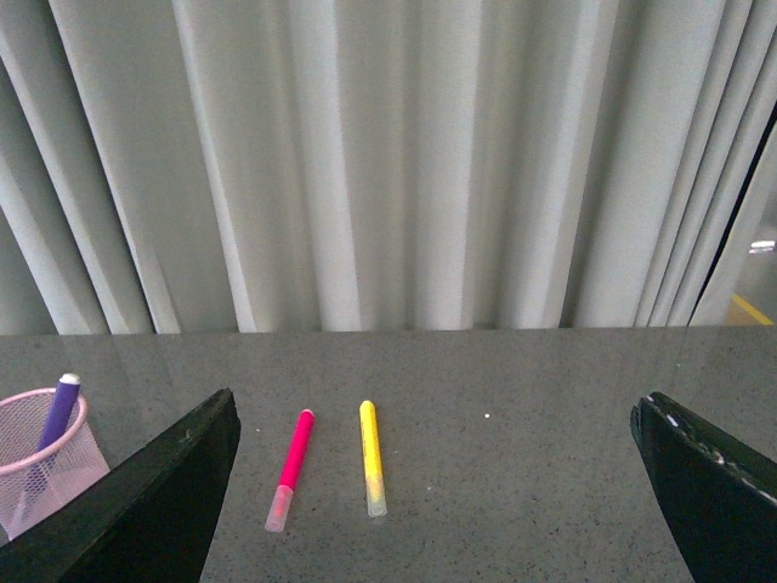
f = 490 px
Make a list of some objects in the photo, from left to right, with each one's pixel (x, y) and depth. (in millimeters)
1. pink mesh cup: [34, 484], 349 mm
2. purple marker: [68, 388], 380 mm
3. white curtain: [177, 165], 594 mm
4. pink marker: [276, 520], 402 mm
5. yellow marker: [375, 497], 417 mm

